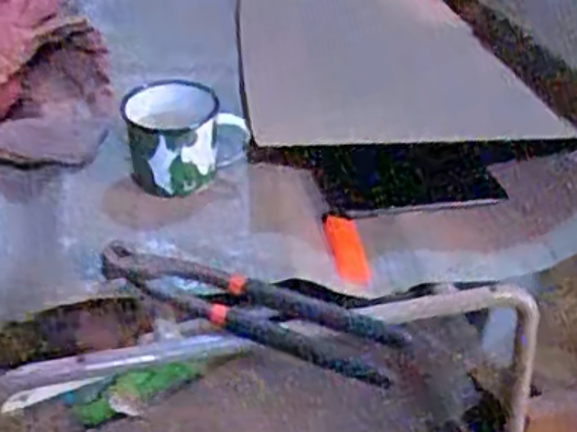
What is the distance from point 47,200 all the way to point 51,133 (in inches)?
2.43

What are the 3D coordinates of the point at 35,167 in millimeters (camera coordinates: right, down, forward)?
(-224, -43, 790)

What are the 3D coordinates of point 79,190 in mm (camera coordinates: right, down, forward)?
(-183, -22, 781)

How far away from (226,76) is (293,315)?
0.453 m

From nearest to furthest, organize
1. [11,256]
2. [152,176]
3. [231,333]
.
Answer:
[231,333]
[152,176]
[11,256]

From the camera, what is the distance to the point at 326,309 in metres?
0.636

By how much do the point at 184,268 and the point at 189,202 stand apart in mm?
90

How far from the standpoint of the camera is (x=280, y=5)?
916 millimetres

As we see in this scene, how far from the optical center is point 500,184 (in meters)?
0.778

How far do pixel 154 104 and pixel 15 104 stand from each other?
15.7 centimetres

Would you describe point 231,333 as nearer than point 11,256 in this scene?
Yes

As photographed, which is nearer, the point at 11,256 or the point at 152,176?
the point at 152,176

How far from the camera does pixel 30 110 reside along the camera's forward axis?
0.794 metres

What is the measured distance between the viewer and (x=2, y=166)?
0.795 m

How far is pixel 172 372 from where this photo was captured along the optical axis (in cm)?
101.4

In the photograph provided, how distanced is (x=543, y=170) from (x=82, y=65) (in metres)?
0.419

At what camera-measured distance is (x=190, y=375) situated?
1021mm

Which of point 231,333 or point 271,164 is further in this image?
point 271,164

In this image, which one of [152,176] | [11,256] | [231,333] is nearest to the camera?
[231,333]

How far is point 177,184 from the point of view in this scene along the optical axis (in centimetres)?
71.8

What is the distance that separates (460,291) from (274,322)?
0.147 metres

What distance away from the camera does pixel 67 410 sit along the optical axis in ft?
3.319

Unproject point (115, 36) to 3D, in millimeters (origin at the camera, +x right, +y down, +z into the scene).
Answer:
(-190, -196, 981)
